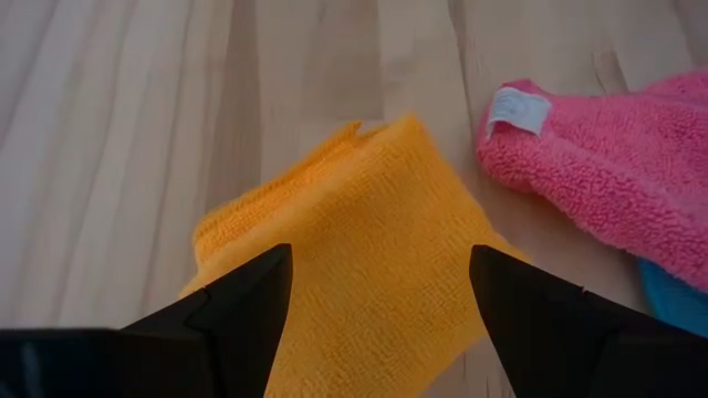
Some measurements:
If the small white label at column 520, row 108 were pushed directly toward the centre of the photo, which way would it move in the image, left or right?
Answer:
Left
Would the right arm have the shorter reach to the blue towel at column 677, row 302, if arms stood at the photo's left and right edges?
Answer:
Yes
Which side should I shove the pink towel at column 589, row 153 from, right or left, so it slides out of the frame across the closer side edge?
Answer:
Left
